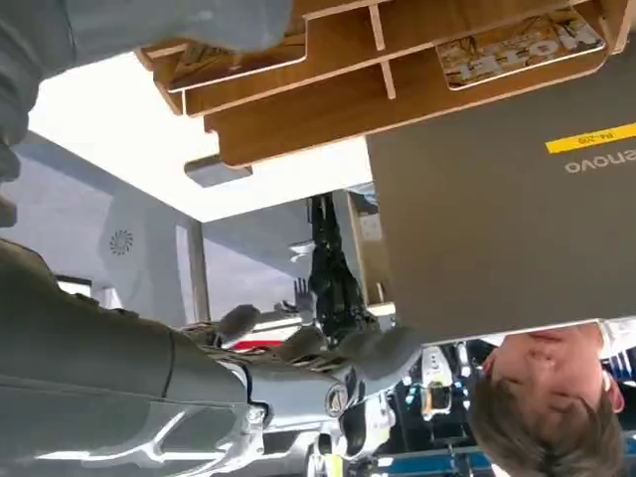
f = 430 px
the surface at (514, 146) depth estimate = 35.2 cm.
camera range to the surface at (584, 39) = 16.4 cm.
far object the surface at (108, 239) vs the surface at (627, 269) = The surface at (108, 239).
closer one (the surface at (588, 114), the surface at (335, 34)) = The surface at (335, 34).
